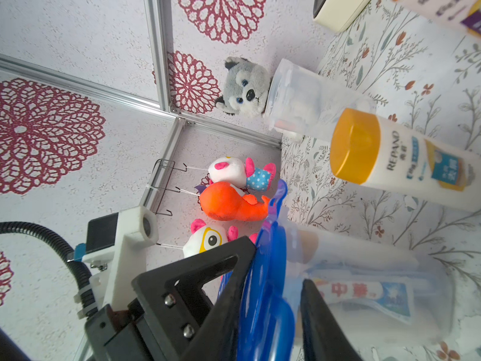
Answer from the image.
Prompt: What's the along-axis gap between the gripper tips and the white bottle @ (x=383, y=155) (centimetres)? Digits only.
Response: 4.7

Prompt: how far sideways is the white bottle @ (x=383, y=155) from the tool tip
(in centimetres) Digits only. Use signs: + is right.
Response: 6.5

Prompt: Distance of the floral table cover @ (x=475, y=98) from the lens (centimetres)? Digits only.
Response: 16.4

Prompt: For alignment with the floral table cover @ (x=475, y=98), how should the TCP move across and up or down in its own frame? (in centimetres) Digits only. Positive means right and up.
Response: (16.7, 6.8)

